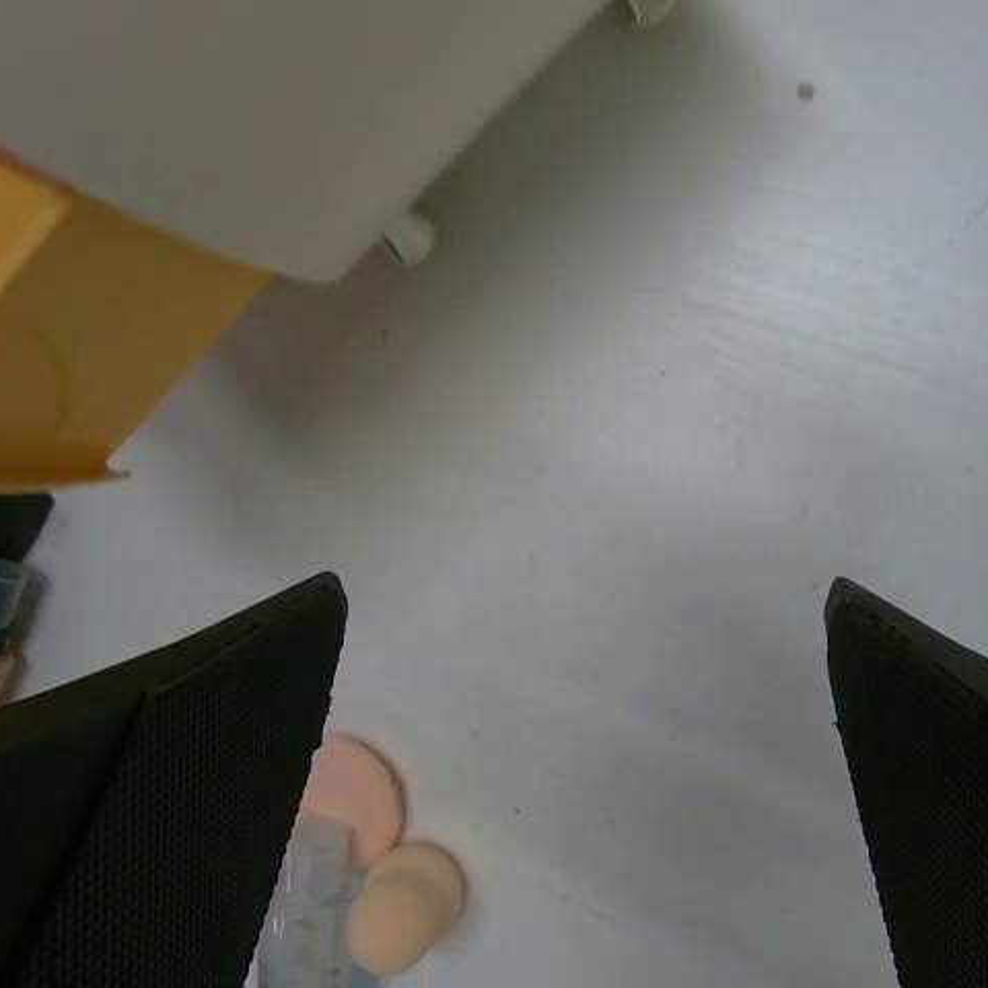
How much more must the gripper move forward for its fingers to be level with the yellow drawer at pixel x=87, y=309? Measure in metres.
0.07
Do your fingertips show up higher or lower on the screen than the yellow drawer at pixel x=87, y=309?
lower
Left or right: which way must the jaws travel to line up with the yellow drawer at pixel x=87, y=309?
left
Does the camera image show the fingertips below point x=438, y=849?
no
